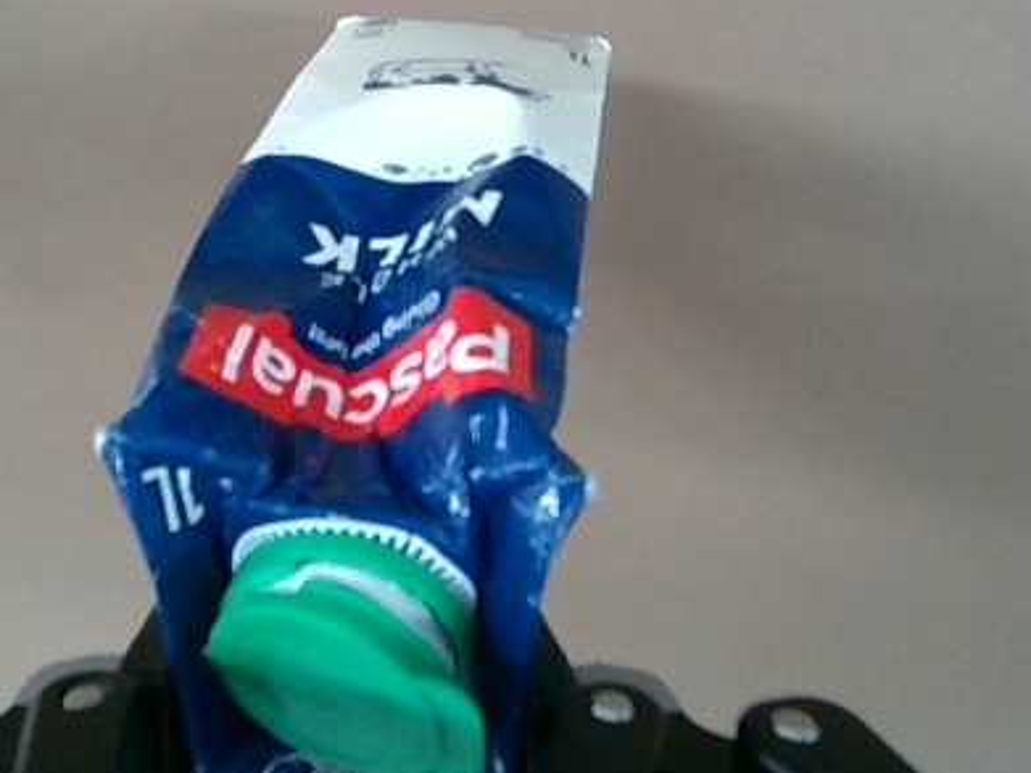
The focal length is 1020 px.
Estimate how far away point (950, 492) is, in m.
0.448
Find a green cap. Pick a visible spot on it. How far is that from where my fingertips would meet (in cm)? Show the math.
Where the fingertips would meet: at (361, 618), depth: about 16.4 cm
Green cap: at (344, 637), depth: about 11.5 cm
Ahead = object depth - fingertip depth = 11.5 - 16.4 = -4.9 cm
Right of the fingertips: about 0.1 cm
Down from the fingertips: about -1.6 cm
Straight-line distance = sqrt(ahead^2 + right^2 + down^2) = sqrt((-4.9)^2 + 0.1^2 + (-1.6)^2) = 5.2 cm
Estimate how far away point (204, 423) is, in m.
0.127
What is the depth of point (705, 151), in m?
0.418
